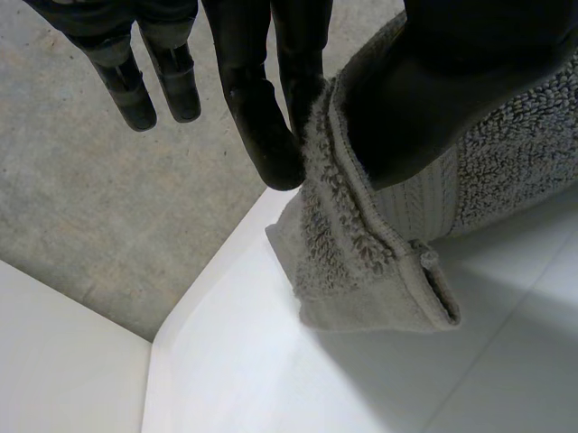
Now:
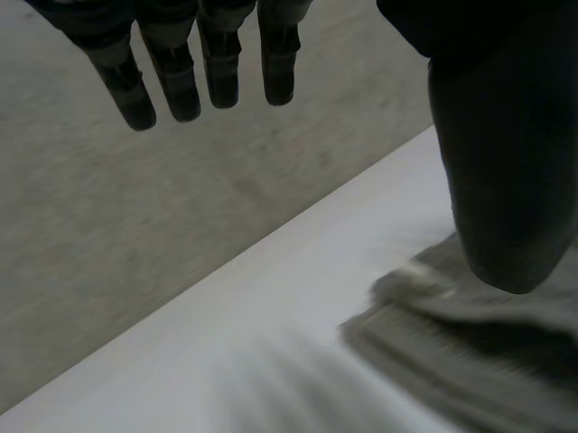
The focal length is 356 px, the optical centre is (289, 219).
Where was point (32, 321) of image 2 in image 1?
[136, 260]
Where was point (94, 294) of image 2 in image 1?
[178, 225]
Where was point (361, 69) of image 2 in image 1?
out of view
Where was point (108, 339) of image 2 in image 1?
[204, 263]
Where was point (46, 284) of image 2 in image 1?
[135, 226]
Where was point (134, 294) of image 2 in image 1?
[213, 217]
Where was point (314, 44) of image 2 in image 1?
out of view
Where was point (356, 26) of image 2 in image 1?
out of view
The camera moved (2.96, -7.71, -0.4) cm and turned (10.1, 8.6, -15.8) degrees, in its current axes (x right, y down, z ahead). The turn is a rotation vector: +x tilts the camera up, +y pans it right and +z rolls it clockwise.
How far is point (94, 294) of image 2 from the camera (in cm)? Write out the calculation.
Same point in image 1: (178, 225)
Lens distortion: small
Corrected for the turn = (178, 225) rotated by (-10.1, -8.6, 15.8) degrees = (109, 249)
Parallax in y = 249 - 294 = -45 px
Pixels from centre = 249 - 219 = 30 px
Depth = (focal length * move down - pixels from centre * move ahead) / parallax = (356 * (-7.71) - 30 * (-0.4)) / (-45) = (-2744.76 - (-12)) / (-45) = -2732.76 / (-45) = 60.7 cm
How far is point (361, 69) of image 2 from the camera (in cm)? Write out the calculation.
Same point in image 1: out of view, so can't triangulate
Depth by eye ≈ 76.5 cm
